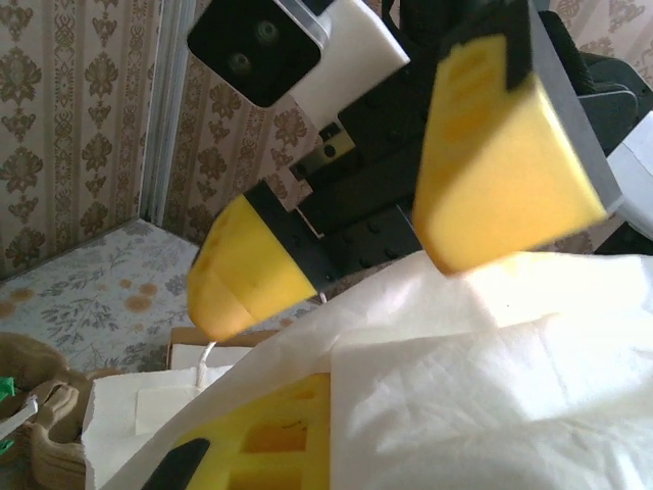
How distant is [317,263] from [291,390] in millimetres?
114

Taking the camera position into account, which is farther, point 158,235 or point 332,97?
point 158,235

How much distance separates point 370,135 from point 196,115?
73.9cm

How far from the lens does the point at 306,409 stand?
0.238 feet

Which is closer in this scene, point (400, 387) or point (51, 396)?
point (400, 387)

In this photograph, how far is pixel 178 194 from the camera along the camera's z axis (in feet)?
2.923

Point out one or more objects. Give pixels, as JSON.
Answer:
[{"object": "bag paper", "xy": [481, 378]}]

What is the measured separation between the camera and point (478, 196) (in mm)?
76

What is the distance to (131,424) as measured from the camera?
9.80 inches

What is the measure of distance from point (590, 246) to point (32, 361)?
32.36 inches

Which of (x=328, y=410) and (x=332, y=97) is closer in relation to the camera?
(x=328, y=410)

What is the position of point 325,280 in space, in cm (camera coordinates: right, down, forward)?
(-0.2, 1.7, 19.4)

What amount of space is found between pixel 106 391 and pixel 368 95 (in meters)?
0.221

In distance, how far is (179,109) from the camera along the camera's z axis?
80.5 centimetres

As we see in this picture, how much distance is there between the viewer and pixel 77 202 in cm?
70.9

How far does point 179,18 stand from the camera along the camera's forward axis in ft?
2.332

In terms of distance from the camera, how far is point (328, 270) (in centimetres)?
19.7

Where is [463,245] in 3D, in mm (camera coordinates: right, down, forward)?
(26, 0, 77)
